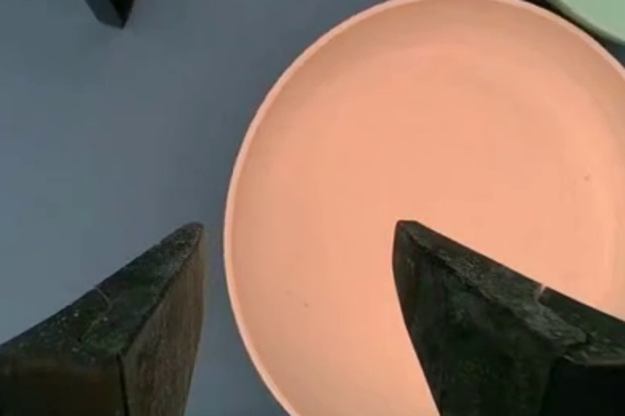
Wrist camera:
[request] Does the pink plate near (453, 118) appear on the right-hand side relative to the gripper?
[reply] Yes
[request] Distance of the pink plate from the lens, in cm?
[reply] Looking through the camera, the pink plate is about 22.0 cm away.
